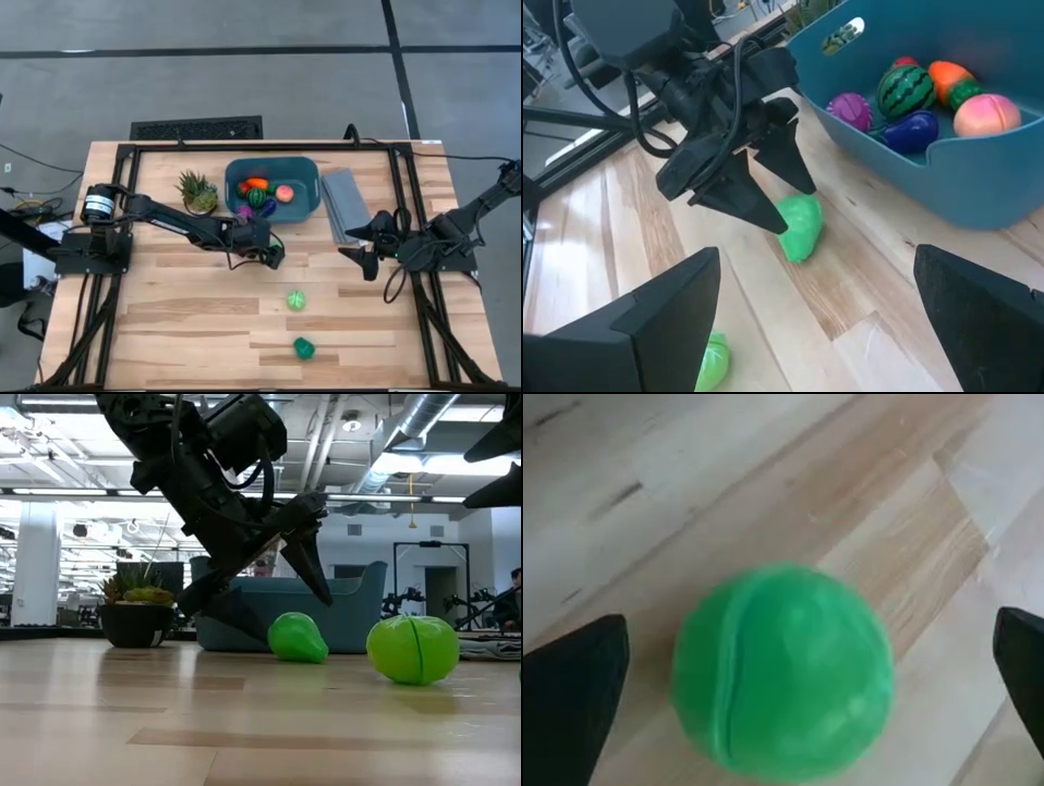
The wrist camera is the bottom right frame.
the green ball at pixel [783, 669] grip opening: 5.4 cm
